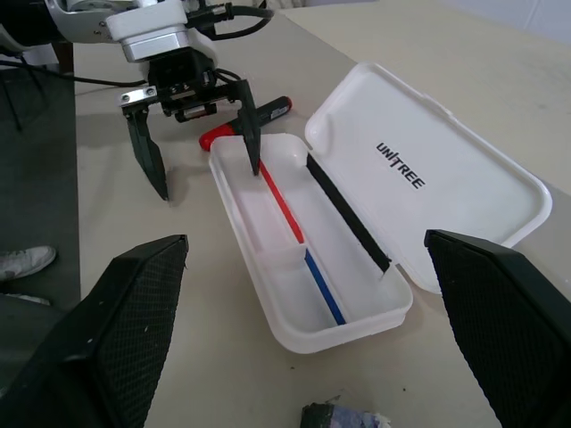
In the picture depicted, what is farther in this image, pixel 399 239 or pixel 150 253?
pixel 399 239

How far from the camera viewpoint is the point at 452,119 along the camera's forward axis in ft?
0.719

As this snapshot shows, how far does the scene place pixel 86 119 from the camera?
1.242 feet

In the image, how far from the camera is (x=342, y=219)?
0.270 m

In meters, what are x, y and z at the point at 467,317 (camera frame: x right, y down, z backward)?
(0.043, 0.024, -0.079)

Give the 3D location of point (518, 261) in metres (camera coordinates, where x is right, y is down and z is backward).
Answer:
(0.048, 0.010, -0.071)

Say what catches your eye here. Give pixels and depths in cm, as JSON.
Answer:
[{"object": "red marker", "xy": [218, 135], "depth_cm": 33.2}]

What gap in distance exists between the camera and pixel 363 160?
0.272 m

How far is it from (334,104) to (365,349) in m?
0.197

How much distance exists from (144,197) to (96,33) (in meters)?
0.142

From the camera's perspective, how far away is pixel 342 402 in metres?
0.178

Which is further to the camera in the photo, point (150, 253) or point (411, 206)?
point (411, 206)

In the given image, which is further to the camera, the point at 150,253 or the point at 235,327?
the point at 235,327

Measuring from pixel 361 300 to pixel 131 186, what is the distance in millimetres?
212

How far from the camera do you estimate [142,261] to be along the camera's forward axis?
0.073 m

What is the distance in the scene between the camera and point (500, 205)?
0.623ft

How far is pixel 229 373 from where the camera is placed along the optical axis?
0.188m

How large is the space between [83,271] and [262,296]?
0.128 m
